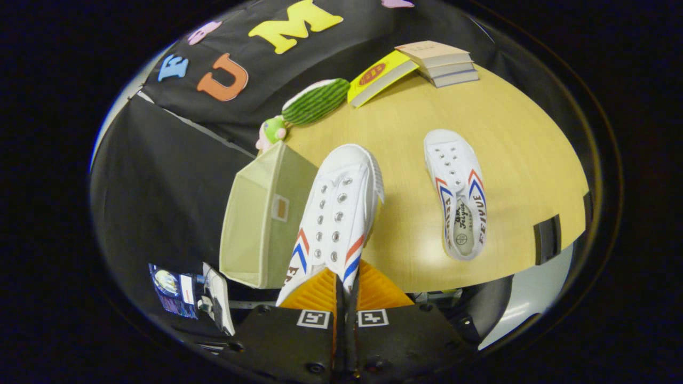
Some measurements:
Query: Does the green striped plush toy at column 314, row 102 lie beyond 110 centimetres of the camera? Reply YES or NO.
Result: NO
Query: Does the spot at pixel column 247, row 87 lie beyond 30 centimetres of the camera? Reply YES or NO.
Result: YES
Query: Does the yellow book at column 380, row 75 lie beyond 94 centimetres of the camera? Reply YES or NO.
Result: NO
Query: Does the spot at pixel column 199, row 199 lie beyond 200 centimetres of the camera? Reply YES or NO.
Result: NO
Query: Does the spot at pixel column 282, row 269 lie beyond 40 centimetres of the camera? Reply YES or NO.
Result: NO
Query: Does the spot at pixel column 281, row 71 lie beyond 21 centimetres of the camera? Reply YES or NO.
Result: YES
